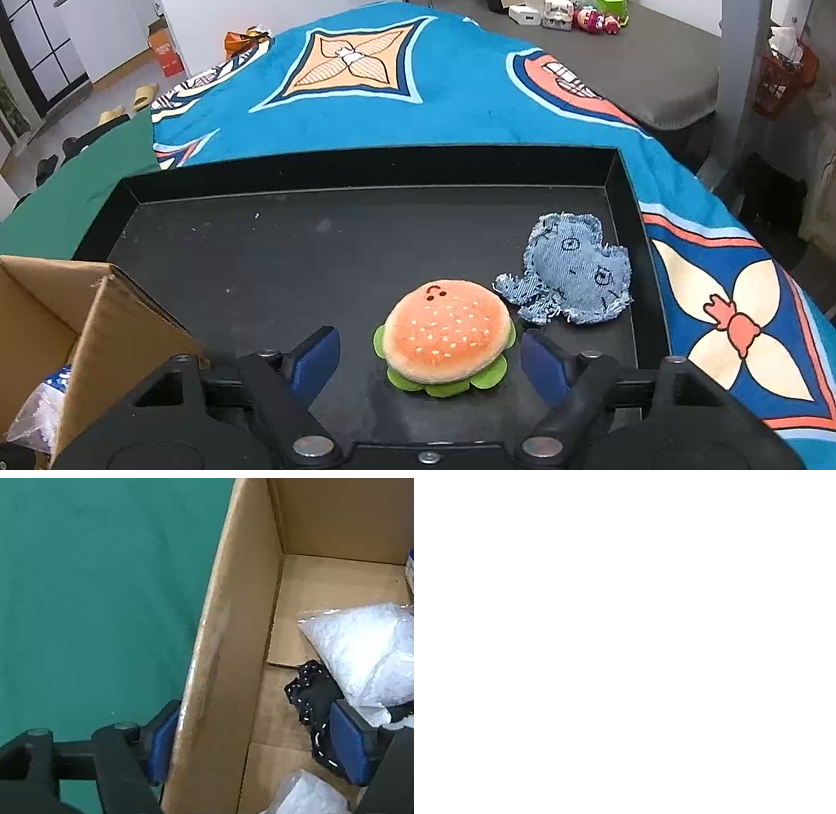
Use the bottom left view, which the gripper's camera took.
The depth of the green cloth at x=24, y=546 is 33.0 cm.
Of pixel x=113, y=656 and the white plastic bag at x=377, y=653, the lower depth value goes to the white plastic bag at x=377, y=653.
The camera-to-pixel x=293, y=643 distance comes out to 20.8 cm.
